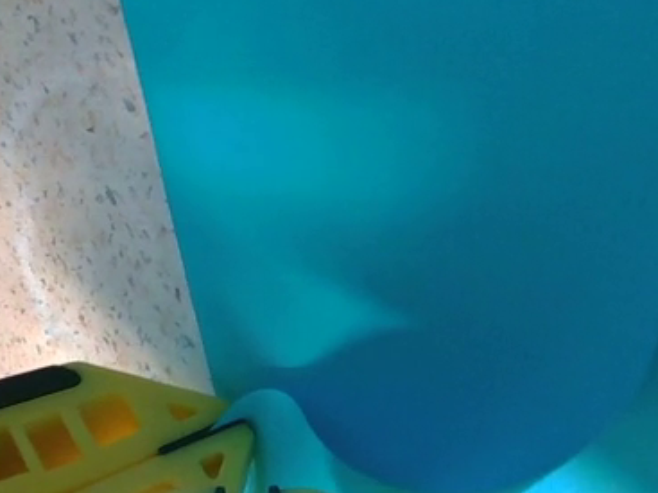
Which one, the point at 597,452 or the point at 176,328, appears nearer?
the point at 597,452

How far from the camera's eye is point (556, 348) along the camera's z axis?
0.302 ft

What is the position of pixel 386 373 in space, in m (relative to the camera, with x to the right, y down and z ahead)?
(0.009, 0.021, 0.116)

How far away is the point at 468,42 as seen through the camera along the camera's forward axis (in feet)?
0.288

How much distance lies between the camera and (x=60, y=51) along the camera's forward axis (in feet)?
0.515

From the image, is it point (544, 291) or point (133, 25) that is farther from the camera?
point (133, 25)

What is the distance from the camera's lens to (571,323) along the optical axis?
90 millimetres

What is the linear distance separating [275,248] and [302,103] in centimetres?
2.8

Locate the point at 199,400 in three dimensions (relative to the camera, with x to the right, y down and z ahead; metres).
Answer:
(-0.027, 0.032, 0.143)

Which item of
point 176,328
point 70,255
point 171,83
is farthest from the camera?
point 70,255

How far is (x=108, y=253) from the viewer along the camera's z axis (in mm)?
171

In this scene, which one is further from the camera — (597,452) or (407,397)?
(407,397)

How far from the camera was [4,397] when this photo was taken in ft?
0.410

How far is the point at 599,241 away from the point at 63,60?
12.5 centimetres

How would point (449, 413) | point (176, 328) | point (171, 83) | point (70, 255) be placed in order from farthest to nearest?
point (70, 255) > point (176, 328) > point (171, 83) > point (449, 413)

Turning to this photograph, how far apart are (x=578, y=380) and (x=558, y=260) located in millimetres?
16

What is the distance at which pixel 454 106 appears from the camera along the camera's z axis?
0.092 m

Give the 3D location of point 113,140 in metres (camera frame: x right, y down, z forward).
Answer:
(-0.048, -0.024, 0.153)

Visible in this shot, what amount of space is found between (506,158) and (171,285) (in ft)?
0.293

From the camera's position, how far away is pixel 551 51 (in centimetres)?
8.1

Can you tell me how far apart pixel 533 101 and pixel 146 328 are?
116mm

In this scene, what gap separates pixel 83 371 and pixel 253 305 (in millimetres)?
38

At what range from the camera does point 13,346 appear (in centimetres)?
25.0
